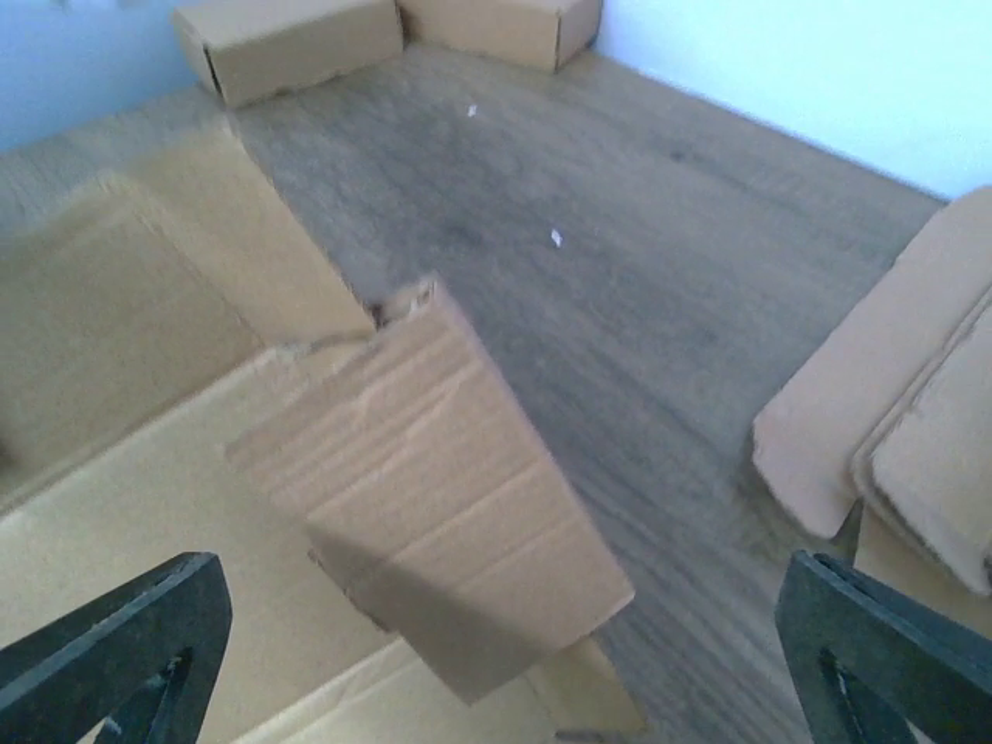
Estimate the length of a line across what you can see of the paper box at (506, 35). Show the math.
True size ≈ 18.6 cm
Endpoints: (409, 35), (594, 35)
Apparent size = 594 - 409 = 185 px
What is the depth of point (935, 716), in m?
0.068
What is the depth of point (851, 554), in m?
0.271
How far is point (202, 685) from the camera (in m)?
0.091
